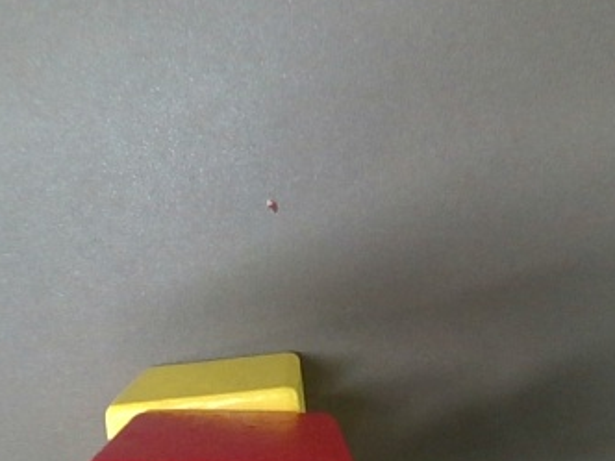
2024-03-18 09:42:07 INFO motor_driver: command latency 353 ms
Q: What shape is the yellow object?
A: It is a blocky shape with flat faces and slightly rounded corners.
Q: Point <310, 378> is how far from the camera? (in inches) Roughly is fine.
A: 9 inches
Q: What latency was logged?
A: The logged command latency was 353 ms.
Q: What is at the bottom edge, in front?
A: It looks like a red block, partly cut off by the edge of the photo.
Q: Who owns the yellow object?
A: I can't tell from the photo who owns it.
Q: Find the distance between the yellow block @ <206, 389> and the camera. (in inches) Roughly is fine.
A: 7 inches
